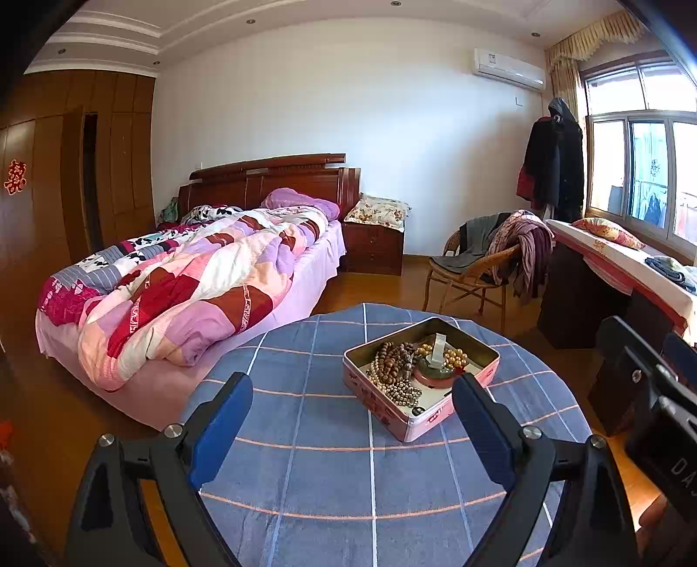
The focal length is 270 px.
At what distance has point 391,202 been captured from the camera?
89.85 inches

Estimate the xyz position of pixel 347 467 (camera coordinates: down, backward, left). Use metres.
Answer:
(0.185, -0.257, 0.004)

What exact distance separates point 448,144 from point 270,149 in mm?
1758

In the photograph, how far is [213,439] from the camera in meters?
0.070

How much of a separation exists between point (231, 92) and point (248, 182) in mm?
1189

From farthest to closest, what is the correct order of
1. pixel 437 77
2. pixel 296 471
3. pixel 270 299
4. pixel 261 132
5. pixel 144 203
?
1. pixel 144 203
2. pixel 261 132
3. pixel 437 77
4. pixel 270 299
5. pixel 296 471

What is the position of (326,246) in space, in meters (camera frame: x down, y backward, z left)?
(-0.366, -1.786, 0.166)

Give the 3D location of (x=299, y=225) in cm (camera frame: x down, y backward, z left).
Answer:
(-45.5, -155.5, 31.4)

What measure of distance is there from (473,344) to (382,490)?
278mm

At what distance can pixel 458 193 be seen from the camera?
231.5cm

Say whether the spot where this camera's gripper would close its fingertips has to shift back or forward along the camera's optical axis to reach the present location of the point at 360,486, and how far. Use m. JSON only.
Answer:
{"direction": "forward", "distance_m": 0.104}

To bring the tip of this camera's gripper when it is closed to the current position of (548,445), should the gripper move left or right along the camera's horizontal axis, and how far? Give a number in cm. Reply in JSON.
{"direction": "right", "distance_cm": 6.0}

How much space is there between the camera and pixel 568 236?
112.8cm

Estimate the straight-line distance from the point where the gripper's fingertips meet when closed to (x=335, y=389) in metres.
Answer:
0.260

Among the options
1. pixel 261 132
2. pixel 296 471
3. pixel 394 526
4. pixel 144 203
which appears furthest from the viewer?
pixel 144 203

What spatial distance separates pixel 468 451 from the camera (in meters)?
0.263

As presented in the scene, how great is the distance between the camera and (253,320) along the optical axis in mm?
763

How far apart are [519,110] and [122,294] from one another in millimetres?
3401

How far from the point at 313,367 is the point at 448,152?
250.7cm

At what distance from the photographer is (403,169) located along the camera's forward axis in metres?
2.289

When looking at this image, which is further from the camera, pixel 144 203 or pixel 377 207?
pixel 144 203

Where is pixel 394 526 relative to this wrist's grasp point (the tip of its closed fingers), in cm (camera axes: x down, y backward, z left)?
(18.2, -5.7, -4.1)

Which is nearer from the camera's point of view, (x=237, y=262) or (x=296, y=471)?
(x=296, y=471)

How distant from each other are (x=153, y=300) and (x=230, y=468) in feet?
2.435

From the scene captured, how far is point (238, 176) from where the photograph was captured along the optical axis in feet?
7.752

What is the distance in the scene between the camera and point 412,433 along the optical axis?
278mm
